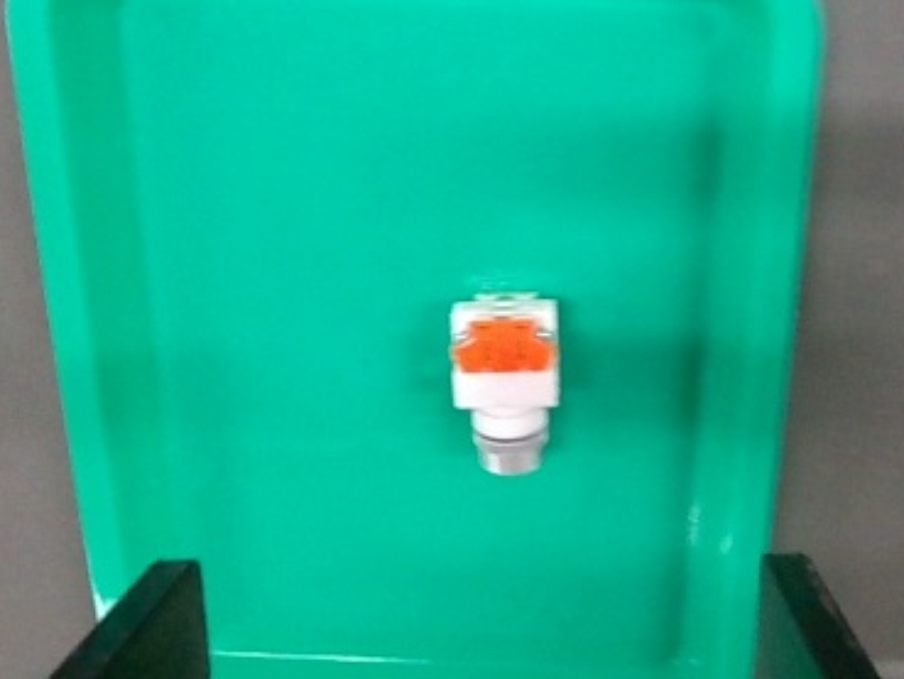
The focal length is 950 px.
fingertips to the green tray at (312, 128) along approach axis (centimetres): 18.5
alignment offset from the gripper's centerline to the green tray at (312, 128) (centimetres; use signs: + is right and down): (-7.4, -9.4)
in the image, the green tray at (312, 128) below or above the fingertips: above
